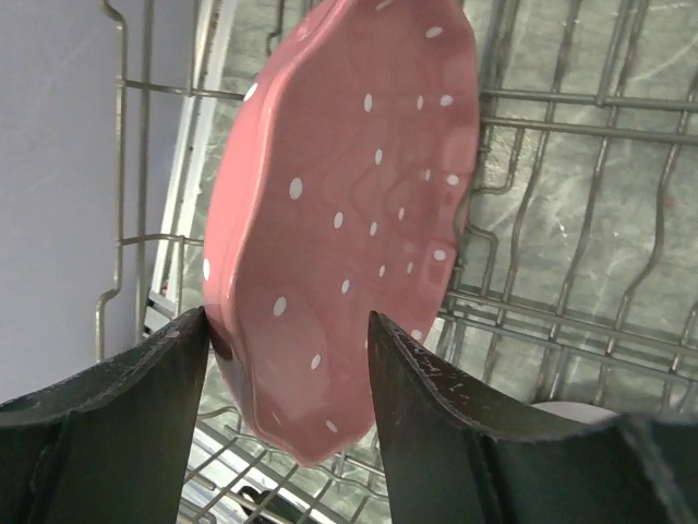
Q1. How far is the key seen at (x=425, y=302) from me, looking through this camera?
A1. I can't tell, because I don't see any key.

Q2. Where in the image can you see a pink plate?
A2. (x=341, y=218)

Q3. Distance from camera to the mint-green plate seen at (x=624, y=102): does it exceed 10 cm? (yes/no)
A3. No mint-green plate in view, so I can't say.

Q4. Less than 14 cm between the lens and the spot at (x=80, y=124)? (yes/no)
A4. no

